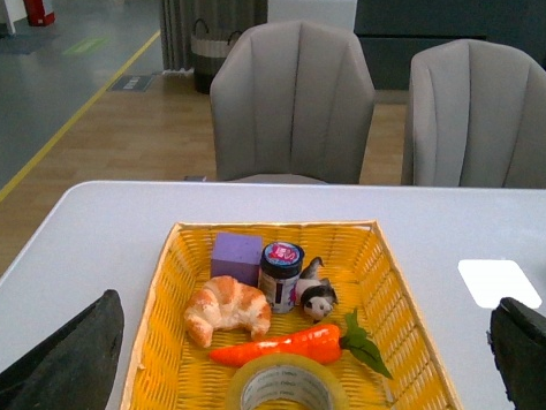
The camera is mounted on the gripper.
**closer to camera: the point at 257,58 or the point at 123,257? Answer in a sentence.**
Looking at the point at 257,58 and the point at 123,257, the camera sits closer to the point at 123,257.

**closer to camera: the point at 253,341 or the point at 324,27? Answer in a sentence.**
Looking at the point at 253,341 and the point at 324,27, the camera sits closer to the point at 253,341.

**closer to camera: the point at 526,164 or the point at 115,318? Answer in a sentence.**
Looking at the point at 526,164 and the point at 115,318, the camera sits closer to the point at 115,318.

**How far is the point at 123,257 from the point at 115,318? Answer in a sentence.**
A straight line from the point at 123,257 to the point at 115,318 would be 59.6 centimeters long.

